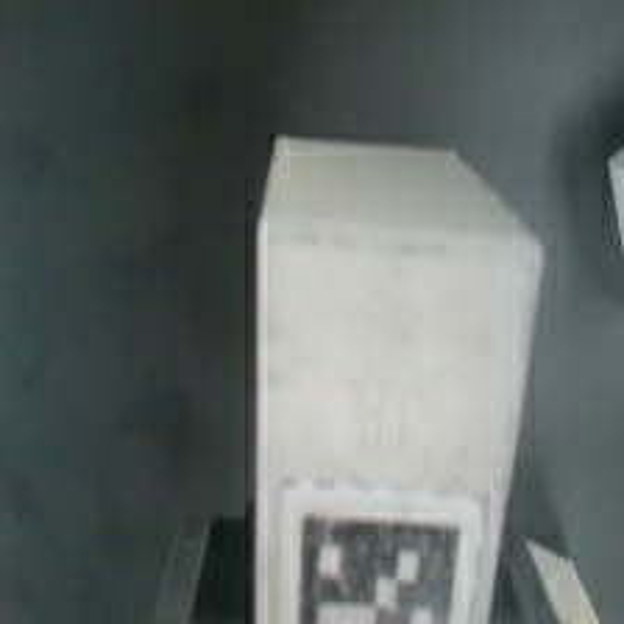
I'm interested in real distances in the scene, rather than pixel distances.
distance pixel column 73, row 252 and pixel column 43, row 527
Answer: 5.9 centimetres
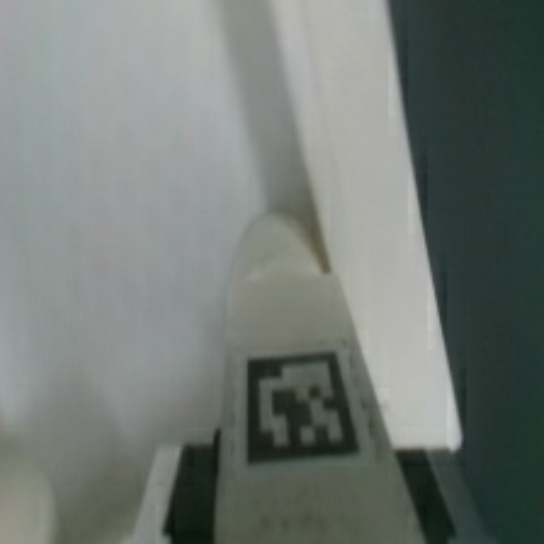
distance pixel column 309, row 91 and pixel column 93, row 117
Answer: 7.2 centimetres
